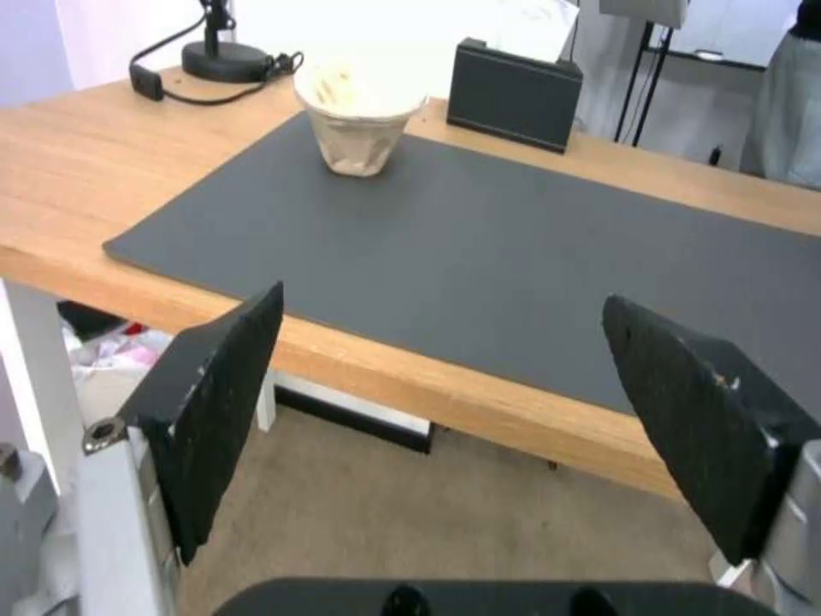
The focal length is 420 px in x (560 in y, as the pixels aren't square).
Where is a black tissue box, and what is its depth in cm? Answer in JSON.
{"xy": [505, 95], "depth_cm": 64.5}
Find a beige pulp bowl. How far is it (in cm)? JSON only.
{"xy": [357, 144], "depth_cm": 41.4}
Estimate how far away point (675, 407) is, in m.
0.10
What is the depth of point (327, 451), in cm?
127.9
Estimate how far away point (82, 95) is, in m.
0.49
